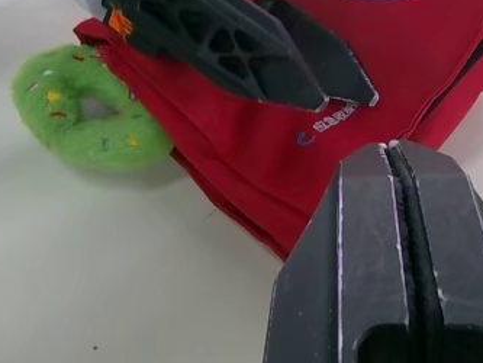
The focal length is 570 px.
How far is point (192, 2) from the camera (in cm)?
19.9
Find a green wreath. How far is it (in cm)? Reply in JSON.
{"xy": [64, 80], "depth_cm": 25.1}
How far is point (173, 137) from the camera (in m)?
0.24
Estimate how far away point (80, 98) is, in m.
0.25
